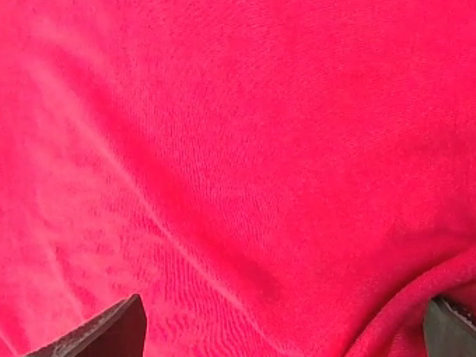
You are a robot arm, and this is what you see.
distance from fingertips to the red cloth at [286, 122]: 6.4 centimeters.
